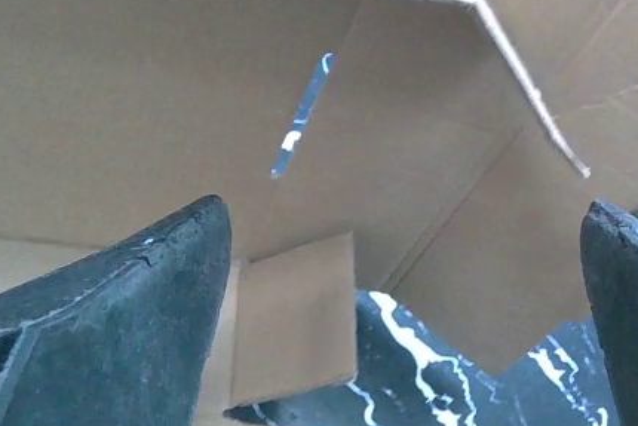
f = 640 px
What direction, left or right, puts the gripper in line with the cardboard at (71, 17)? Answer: left
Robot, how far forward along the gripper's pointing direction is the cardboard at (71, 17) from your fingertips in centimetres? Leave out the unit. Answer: 4
